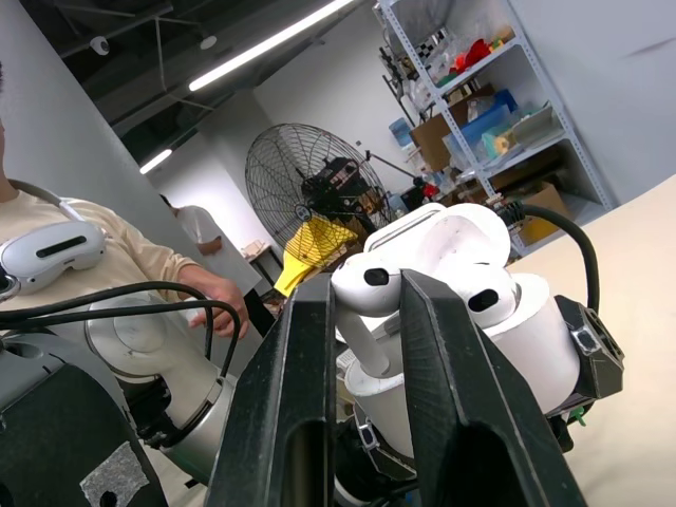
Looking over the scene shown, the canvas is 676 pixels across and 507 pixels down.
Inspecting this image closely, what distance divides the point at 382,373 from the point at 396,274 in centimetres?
3.3

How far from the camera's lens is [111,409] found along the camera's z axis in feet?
0.614

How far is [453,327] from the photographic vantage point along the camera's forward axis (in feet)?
0.233

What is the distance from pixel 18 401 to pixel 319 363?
152 millimetres

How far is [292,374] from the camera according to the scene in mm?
62

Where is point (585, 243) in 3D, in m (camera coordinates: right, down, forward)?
(0.107, -0.004, 0.175)

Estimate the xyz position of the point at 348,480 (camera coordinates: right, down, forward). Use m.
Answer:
(0.010, 0.153, 0.277)

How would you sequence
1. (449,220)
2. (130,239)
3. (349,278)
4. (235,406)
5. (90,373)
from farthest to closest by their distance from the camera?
1. (130,239)
2. (90,373)
3. (449,220)
4. (349,278)
5. (235,406)

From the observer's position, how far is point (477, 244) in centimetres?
13.2

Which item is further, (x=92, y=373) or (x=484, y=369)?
(x=92, y=373)

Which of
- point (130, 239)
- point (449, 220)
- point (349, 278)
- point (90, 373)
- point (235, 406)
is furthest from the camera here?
point (130, 239)

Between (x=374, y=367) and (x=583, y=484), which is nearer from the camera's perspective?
(x=374, y=367)

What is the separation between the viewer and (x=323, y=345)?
0.067 metres

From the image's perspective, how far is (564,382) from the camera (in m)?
0.118

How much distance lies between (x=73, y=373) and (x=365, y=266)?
0.154 metres

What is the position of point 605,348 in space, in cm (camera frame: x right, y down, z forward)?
(8.1, 2.8, 12.2)

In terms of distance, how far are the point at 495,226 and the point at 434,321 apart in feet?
0.224

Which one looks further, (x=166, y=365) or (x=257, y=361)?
(x=166, y=365)

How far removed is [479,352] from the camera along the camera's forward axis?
0.067 m

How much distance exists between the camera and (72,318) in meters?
0.215

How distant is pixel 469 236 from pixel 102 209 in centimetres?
100.3

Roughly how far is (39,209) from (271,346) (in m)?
0.960

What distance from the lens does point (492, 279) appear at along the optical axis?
0.116m
